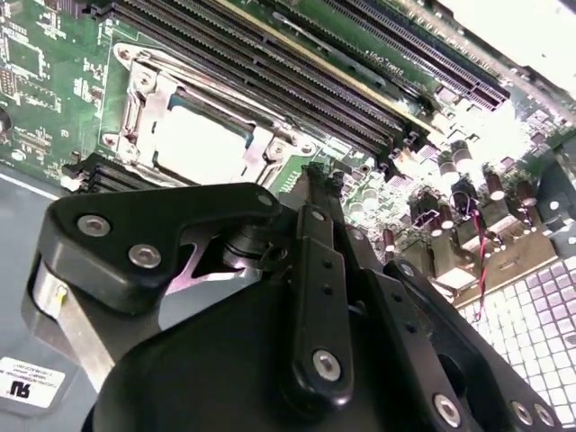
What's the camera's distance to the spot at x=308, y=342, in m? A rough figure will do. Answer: 0.07m
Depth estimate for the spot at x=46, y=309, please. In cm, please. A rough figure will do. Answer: 8cm
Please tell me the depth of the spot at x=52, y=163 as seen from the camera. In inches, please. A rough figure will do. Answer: 9in
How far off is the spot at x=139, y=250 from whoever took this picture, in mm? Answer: 73mm
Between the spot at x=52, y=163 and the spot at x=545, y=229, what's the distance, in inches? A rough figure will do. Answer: 11in
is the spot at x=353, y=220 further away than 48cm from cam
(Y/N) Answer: N
